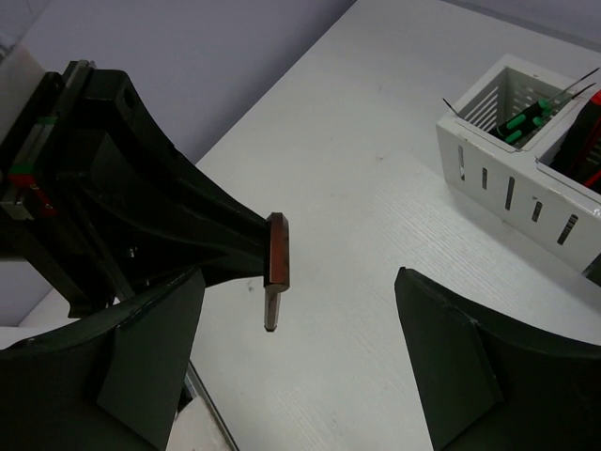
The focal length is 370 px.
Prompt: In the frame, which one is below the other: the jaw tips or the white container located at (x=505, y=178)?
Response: The jaw tips.

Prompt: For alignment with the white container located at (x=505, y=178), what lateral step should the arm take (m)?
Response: 0.205 metres right.

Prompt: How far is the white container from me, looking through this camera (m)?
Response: 0.363 metres.

